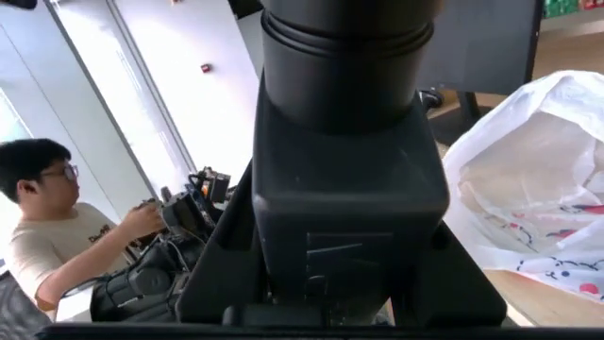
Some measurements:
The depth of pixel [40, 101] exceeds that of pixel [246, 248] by 7 feet.
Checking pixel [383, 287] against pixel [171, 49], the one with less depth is pixel [383, 287].
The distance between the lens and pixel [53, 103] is 7 feet.
